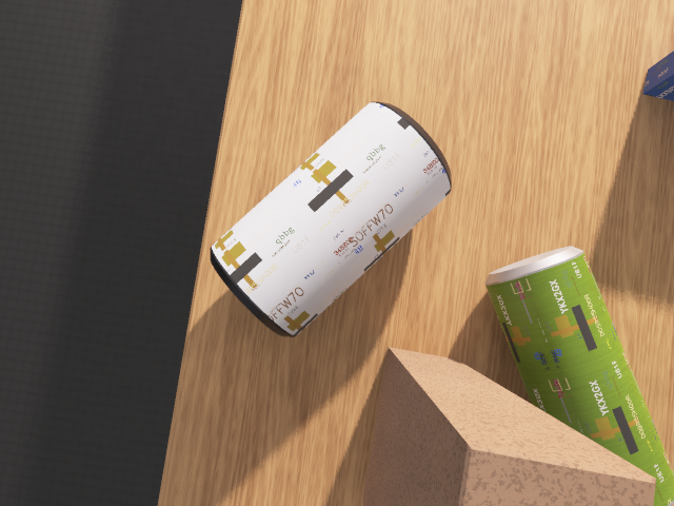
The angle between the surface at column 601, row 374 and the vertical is 86°.
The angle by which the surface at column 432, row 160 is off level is 28°.
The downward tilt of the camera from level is 85°.
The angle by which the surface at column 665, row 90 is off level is 90°.
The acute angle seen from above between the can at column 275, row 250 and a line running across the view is 43°.
